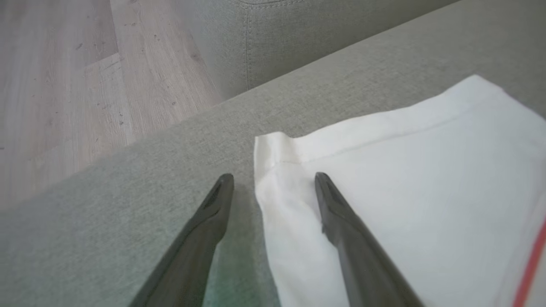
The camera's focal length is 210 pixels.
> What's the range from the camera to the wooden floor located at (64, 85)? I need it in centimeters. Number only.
67.9
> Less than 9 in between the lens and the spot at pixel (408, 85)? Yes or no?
yes
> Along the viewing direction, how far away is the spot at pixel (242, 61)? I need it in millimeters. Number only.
288
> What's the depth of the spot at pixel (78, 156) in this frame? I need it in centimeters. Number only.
56.2
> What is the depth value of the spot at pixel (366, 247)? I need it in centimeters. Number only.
6.7
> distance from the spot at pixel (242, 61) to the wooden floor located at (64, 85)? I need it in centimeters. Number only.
78.7
